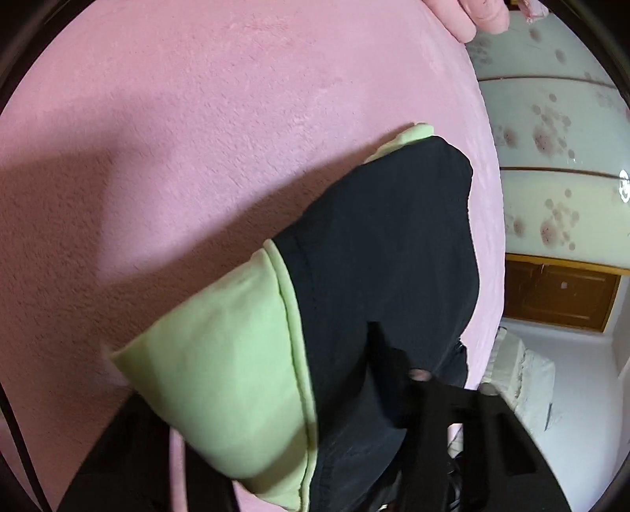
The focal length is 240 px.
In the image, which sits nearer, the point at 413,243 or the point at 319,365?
the point at 319,365

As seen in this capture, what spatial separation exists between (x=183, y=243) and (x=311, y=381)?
7.4 cm

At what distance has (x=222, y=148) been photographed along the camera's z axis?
86 mm

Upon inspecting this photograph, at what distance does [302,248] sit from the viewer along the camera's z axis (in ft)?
0.311

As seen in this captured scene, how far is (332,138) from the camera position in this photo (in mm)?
123

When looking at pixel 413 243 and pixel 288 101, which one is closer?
pixel 288 101

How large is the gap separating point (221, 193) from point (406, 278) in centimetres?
11.7

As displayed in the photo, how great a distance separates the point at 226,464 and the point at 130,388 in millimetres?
48

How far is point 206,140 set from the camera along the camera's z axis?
0.081m

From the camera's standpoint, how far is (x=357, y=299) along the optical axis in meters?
0.112

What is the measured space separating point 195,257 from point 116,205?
0.039 meters

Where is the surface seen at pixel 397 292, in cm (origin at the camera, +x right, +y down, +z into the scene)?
(5.0, 1.6, 13.8)

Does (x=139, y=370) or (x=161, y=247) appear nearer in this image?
(x=139, y=370)

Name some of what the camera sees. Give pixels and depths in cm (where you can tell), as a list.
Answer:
- pink bed cover [197, 138]: 7.8 cm
- floral wall panel [551, 158]
- large black garment [386, 252]: 13.1 cm
- wooden door [559, 292]

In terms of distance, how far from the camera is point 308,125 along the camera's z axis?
0.365 ft

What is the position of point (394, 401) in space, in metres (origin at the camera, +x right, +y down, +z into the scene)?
(0.027, 0.045, 0.069)

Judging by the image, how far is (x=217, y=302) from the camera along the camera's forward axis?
0.237ft

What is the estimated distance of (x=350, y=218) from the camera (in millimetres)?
116
